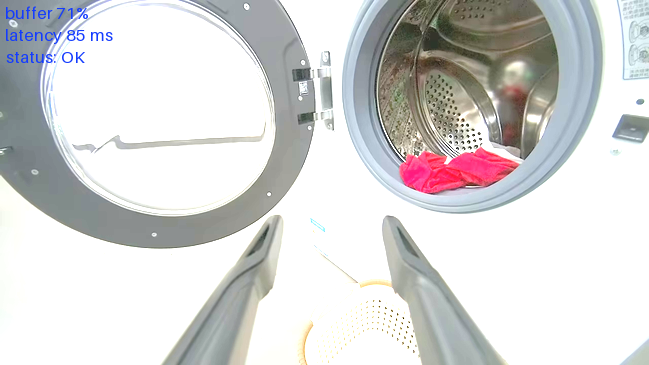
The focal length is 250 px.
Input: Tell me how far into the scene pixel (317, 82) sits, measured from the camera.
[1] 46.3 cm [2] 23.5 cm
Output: 1
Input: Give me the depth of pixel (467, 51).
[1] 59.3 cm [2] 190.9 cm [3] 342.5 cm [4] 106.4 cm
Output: 1
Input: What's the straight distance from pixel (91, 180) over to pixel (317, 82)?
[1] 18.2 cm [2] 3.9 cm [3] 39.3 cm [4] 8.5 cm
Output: 3
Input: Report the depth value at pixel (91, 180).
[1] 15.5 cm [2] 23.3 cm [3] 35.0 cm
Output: 3
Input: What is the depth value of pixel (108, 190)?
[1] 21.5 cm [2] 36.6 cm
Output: 2
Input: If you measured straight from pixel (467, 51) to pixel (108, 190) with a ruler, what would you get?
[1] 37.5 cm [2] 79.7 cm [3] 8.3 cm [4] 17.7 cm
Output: 2
